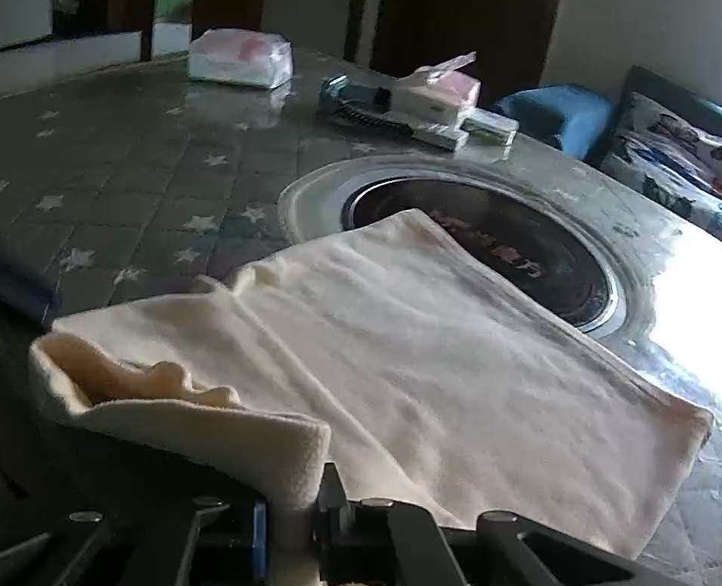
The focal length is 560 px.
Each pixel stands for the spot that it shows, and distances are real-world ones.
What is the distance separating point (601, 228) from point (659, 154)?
1.48 m

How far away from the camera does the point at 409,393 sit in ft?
0.98

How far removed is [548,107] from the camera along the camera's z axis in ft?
4.94

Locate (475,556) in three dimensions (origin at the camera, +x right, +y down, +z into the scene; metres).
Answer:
(0.019, 0.041, 0.080)

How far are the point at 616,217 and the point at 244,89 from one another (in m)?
0.49

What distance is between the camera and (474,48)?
8.280 feet

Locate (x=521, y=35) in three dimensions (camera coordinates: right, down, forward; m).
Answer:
(0.772, -1.203, 2.360)

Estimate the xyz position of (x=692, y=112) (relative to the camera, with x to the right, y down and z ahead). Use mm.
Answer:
(1259, -693, 1775)

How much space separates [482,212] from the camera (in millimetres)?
526

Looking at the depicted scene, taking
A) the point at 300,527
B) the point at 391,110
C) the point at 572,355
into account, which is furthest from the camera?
the point at 391,110

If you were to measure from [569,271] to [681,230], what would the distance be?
271 mm

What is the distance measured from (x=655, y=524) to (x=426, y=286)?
220mm

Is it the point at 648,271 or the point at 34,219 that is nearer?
the point at 34,219

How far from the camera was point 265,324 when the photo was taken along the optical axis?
303mm

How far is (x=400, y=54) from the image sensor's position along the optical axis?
2761mm

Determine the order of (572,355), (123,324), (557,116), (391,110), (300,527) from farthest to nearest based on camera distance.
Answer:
(557,116) > (391,110) > (572,355) > (123,324) > (300,527)

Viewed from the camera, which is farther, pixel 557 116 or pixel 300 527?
pixel 557 116

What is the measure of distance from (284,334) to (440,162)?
0.35 metres

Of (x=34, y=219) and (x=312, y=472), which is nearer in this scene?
(x=312, y=472)

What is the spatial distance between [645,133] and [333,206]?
5.867ft

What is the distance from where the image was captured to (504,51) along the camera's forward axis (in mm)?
2438

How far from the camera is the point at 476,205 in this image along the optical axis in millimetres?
535

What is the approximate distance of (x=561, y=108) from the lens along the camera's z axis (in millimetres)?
1549
